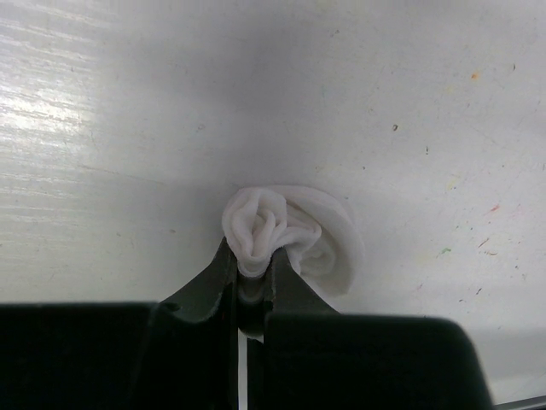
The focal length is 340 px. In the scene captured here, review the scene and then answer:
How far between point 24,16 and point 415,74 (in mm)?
142

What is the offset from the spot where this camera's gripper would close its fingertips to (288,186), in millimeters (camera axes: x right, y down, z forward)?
(14, -27, 3)

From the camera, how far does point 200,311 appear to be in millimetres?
72

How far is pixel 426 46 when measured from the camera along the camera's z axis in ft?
0.45

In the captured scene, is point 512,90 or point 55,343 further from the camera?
point 512,90

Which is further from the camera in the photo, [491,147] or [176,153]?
[491,147]

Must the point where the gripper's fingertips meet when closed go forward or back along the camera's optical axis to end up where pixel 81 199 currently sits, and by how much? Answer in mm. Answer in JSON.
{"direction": "back", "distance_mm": 20}

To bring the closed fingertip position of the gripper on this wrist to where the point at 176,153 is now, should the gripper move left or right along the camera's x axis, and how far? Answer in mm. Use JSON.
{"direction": "left", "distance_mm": 31}

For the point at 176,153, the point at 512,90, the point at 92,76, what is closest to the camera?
the point at 92,76

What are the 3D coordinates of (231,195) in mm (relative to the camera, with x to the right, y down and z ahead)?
(-18, -5, 147)

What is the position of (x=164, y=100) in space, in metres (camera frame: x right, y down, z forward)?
(-0.039, -0.038, 0.119)

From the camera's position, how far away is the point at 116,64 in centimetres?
11.0

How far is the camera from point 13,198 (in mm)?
122

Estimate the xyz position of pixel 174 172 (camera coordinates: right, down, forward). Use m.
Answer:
(-0.039, -0.014, 0.134)

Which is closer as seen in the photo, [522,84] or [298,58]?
[298,58]

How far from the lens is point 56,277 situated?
0.14 metres

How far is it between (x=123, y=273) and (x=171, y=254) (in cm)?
2.3

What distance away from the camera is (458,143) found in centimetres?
17.0

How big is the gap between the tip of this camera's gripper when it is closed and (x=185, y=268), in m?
0.04

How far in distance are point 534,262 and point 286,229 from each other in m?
0.22

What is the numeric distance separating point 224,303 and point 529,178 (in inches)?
8.29

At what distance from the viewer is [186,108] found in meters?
0.12

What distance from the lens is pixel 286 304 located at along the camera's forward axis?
7.8cm

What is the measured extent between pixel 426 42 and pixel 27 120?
153 millimetres

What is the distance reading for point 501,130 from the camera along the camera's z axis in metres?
0.17

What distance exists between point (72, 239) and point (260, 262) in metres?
0.08

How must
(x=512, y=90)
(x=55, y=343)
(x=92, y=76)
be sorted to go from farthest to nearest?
(x=512, y=90)
(x=92, y=76)
(x=55, y=343)
